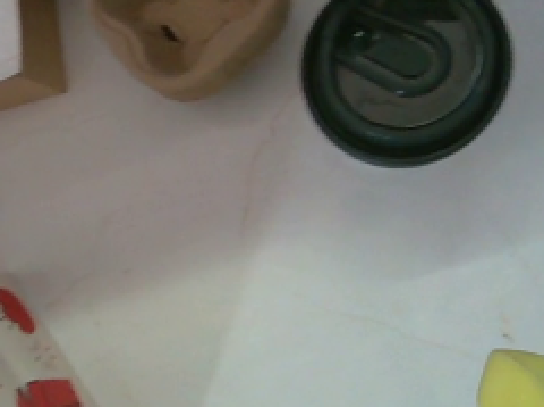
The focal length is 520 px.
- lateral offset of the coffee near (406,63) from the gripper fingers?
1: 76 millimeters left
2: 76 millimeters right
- 2
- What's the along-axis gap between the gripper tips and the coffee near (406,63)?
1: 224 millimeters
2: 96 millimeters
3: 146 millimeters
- 3
